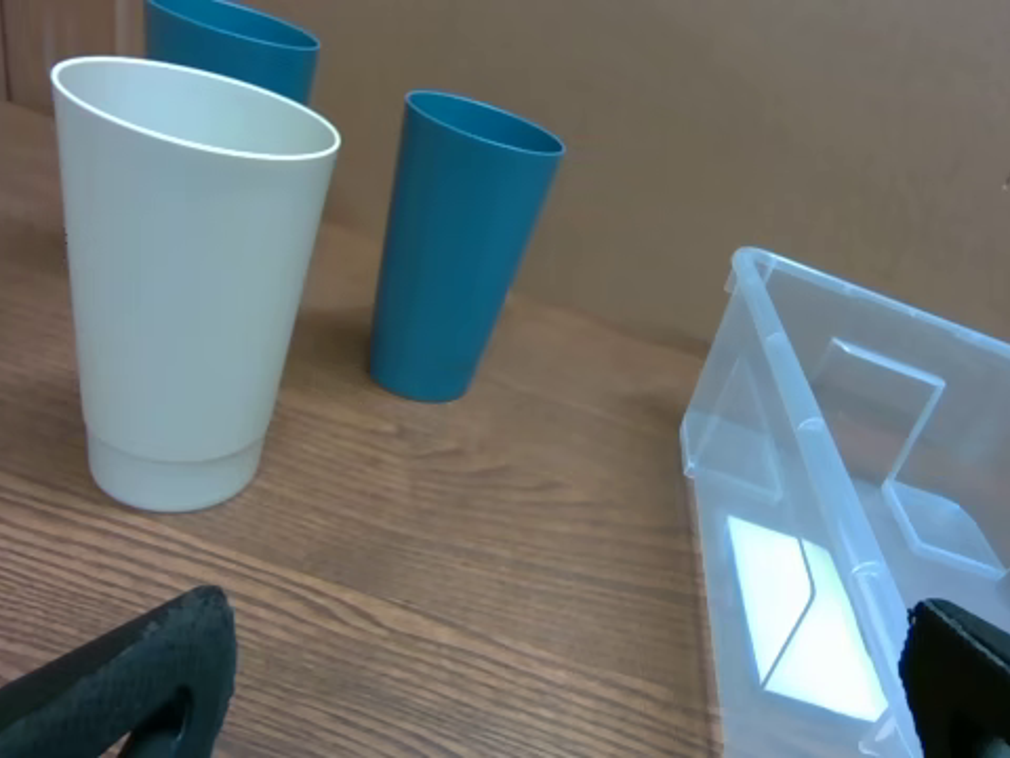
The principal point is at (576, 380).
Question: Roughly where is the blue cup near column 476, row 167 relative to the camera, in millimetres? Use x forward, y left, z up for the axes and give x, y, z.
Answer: [340, 49, 106]

